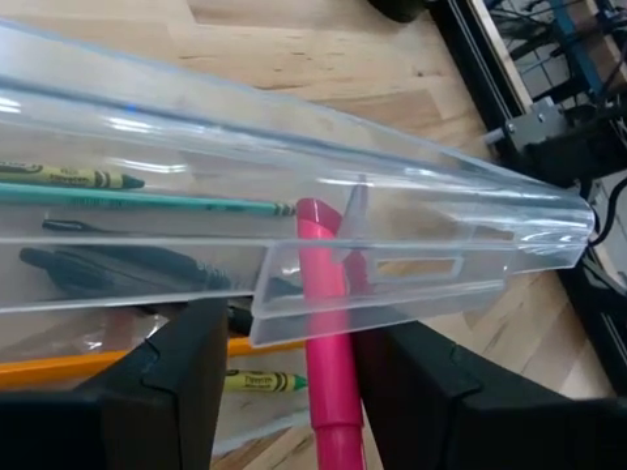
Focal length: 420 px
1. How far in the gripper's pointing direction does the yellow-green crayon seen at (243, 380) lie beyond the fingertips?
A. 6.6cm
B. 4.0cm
A
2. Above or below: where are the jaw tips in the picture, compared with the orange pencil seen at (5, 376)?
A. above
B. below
A
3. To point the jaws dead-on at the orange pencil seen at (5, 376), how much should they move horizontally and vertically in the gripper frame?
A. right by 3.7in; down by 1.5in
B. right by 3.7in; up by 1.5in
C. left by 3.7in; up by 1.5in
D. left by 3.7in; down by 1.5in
D
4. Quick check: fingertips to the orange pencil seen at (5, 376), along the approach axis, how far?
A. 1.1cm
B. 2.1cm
B
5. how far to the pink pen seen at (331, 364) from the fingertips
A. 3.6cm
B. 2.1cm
B
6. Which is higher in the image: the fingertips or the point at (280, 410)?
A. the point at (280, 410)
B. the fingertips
B
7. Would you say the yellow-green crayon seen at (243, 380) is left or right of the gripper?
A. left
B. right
A
